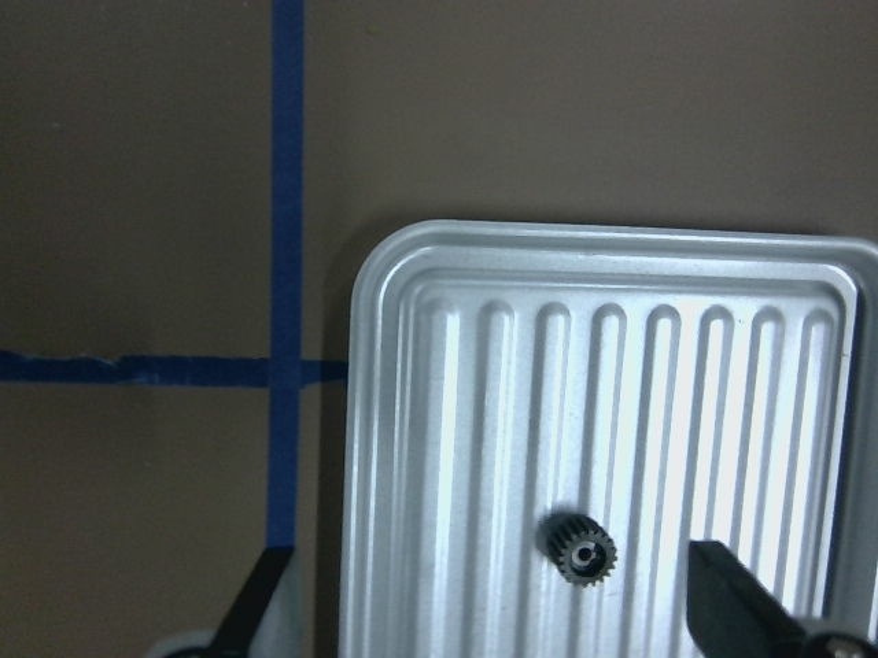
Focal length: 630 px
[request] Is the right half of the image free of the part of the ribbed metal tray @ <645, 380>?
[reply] No
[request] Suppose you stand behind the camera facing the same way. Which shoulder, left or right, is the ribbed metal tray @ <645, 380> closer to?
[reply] Right
